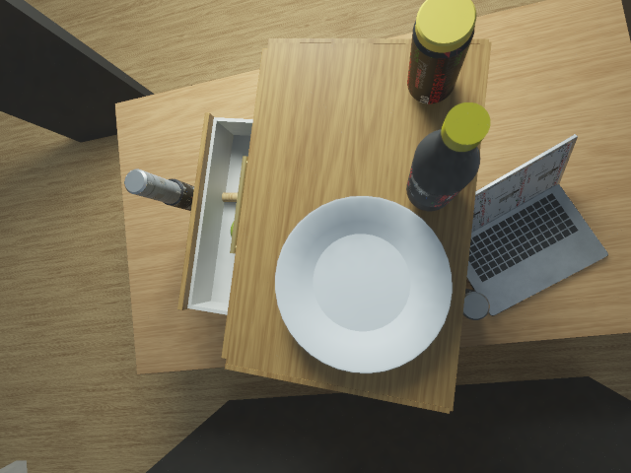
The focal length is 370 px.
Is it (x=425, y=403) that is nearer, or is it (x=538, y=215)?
(x=425, y=403)

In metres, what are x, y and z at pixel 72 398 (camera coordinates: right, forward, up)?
(-1.245, 1.880, -0.831)

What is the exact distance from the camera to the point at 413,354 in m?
0.449

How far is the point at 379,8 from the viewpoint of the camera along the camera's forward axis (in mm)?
1705

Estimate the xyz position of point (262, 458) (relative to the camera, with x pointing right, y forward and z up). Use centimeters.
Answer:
(-16.1, 112.1, -68.0)

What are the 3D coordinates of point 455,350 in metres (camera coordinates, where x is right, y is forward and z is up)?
(0.176, 0.460, -0.143)

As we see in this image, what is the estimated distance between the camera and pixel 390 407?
138.7 centimetres

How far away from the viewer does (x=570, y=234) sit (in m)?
0.919

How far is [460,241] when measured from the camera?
0.468 m

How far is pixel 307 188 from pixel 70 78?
1.383 m

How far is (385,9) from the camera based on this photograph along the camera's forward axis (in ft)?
5.573

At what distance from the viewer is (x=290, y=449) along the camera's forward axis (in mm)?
1155

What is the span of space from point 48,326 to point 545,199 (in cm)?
230.3

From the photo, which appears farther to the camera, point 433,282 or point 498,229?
point 498,229

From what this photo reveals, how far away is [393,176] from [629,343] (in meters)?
1.533

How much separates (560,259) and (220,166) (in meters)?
0.886

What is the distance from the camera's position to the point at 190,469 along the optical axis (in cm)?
111.2

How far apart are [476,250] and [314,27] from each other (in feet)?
4.541

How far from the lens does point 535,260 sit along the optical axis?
93.1 cm

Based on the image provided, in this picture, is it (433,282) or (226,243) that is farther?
(226,243)

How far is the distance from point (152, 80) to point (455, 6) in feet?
6.362
